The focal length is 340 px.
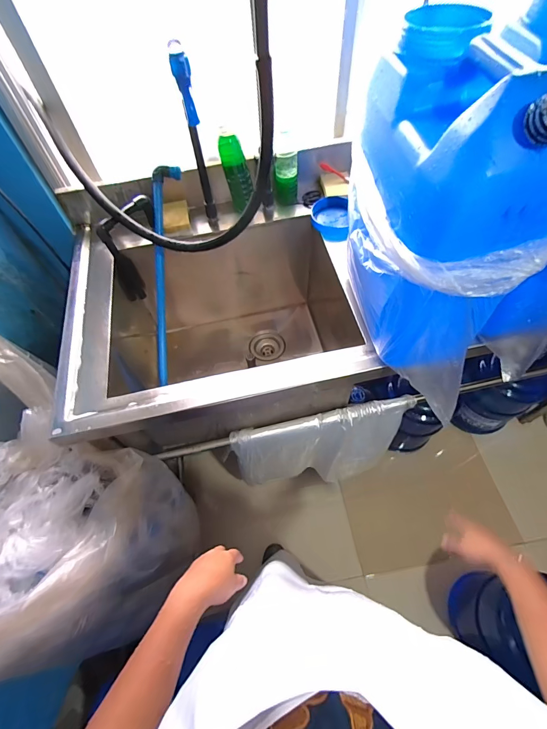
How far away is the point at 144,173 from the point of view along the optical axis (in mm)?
979

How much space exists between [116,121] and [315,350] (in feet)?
2.69

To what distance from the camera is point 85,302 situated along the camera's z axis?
0.76 meters

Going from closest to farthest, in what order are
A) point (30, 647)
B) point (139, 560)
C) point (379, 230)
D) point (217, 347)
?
point (379, 230) < point (30, 647) < point (139, 560) < point (217, 347)

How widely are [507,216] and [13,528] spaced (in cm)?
86.2

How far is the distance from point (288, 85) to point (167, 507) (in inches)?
41.89

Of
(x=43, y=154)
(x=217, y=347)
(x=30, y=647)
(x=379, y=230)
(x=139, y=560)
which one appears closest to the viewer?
(x=379, y=230)

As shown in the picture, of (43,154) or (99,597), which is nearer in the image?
(99,597)

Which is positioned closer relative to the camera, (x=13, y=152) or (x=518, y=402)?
(x=13, y=152)

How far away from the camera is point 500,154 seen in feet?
1.05

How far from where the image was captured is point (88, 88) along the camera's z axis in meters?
0.79

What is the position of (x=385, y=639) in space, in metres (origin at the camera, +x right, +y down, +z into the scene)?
(0.095, 0.234, 0.288)

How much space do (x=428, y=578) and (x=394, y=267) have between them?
1183mm

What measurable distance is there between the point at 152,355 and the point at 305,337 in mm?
486

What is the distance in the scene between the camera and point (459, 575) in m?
1.13

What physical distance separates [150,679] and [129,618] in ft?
1.61

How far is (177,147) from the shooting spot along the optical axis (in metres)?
0.98

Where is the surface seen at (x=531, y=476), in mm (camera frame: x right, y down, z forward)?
(1048, 455, 1375)

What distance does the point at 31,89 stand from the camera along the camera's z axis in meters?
0.77

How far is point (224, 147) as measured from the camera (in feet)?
2.54

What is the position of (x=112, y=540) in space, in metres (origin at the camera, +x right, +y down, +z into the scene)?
(-0.287, 0.314, 0.604)

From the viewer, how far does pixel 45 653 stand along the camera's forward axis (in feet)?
1.93

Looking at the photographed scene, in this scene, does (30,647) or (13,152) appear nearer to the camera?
(30,647)
